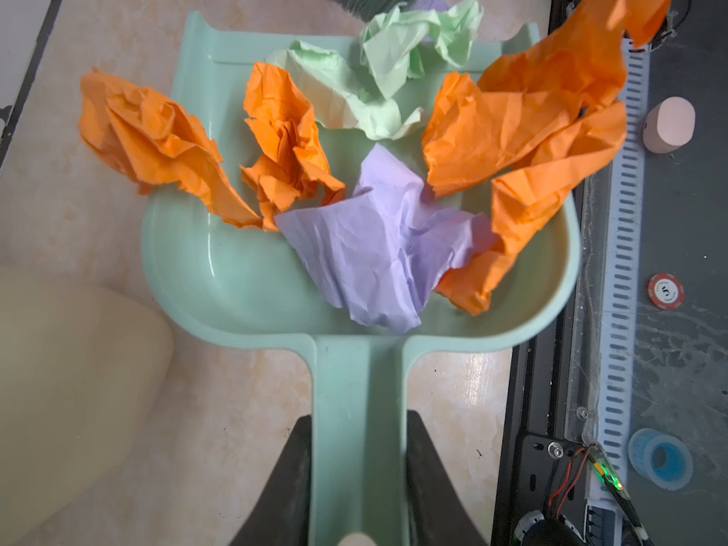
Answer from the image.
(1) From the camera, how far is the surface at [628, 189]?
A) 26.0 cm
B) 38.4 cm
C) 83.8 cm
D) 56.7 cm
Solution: B
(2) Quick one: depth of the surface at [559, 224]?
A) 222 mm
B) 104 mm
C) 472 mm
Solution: B
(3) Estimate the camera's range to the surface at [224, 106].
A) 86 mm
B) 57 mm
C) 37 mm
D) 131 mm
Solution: D
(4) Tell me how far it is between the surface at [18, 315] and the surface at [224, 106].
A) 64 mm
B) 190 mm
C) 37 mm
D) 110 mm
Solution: B
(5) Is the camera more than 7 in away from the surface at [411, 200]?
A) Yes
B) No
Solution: B
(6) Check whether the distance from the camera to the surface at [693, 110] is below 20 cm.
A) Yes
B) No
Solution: B
